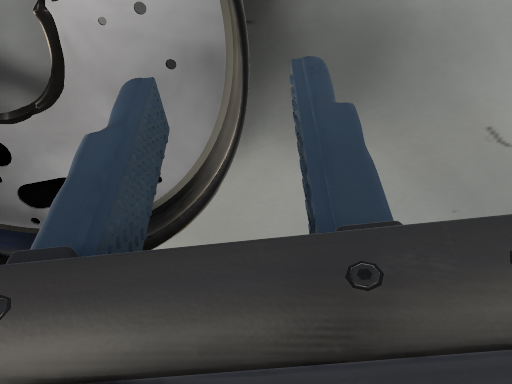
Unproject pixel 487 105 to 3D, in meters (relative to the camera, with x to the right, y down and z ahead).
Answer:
(0.128, -0.048, 0.260)

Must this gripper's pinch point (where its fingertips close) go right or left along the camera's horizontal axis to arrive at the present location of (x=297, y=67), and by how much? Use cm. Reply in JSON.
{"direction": "right", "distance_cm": 2.1}

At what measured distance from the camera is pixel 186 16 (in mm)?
186

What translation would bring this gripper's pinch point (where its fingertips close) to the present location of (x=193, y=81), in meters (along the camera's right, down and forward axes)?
(-0.018, -0.017, 0.054)

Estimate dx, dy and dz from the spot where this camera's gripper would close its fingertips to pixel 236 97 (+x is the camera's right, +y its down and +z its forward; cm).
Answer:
(0.1, -0.9, 4.6)

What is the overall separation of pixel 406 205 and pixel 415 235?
255mm

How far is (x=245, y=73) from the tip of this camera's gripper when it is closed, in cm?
2.8

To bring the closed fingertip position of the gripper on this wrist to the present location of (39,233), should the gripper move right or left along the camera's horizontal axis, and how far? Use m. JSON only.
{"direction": "left", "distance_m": 0.035}

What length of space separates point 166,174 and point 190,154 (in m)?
0.018

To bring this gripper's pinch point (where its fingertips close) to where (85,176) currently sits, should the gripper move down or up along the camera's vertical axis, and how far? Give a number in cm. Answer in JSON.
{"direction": "down", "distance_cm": 2.7}

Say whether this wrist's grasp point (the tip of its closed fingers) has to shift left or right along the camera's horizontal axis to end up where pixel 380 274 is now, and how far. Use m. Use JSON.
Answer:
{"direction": "right", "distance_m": 0.025}

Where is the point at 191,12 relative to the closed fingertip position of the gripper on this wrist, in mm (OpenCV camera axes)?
(-16, -40, 36)

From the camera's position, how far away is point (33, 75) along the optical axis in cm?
26.5

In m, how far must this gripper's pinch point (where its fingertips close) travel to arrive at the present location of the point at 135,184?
0.049

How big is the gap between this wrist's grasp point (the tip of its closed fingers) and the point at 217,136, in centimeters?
7.1

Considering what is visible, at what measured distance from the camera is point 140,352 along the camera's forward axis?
0.185ft

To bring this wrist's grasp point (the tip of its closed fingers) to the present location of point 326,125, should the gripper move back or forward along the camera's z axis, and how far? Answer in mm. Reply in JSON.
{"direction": "back", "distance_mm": 40}

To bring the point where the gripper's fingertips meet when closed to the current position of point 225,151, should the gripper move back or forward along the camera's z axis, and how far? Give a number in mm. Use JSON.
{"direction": "forward", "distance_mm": 61}

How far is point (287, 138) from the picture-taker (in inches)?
11.06

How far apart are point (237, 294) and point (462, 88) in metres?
0.235
